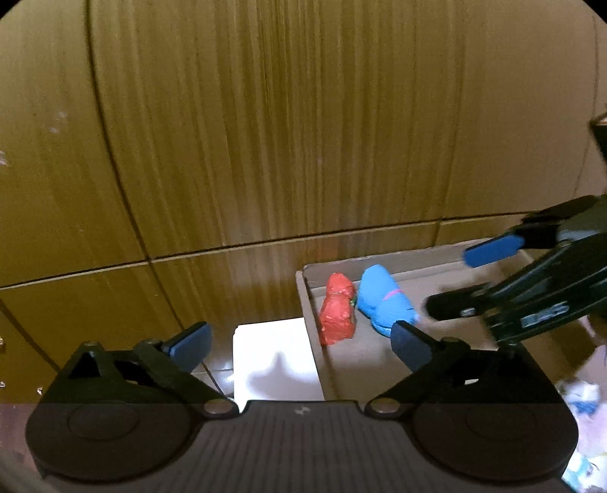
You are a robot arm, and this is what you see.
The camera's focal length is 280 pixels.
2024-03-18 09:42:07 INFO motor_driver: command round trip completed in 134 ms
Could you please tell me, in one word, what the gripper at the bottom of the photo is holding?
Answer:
Nothing
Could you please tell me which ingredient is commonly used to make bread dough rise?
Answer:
Yeast
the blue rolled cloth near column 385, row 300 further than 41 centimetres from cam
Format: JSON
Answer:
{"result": false}
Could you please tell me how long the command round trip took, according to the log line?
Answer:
The command round trip took 134 ms.
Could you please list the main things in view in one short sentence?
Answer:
In view are wood-grain panels, an open cardboard box with a red bundle and a blue bundle in it, a white flat-topped item, and black gripper parts with blue pads.
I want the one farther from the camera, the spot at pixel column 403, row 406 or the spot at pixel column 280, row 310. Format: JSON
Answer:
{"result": "spot at pixel column 280, row 310"}
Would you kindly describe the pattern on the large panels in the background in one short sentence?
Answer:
The panels have a streaky brown wood-grain pattern.
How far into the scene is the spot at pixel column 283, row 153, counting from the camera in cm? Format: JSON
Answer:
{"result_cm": 25.0}
